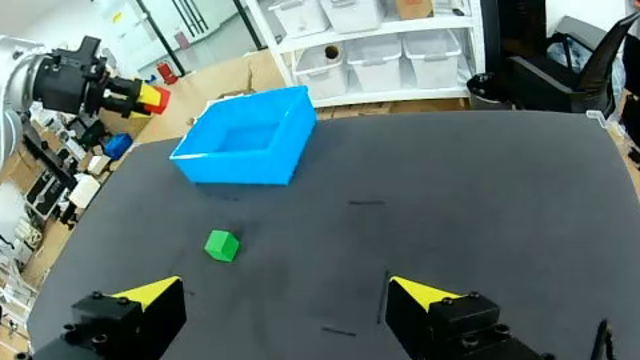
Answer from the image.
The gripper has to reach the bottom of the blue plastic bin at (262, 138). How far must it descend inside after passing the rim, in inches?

2.7

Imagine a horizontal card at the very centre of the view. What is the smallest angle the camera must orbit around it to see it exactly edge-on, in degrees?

44

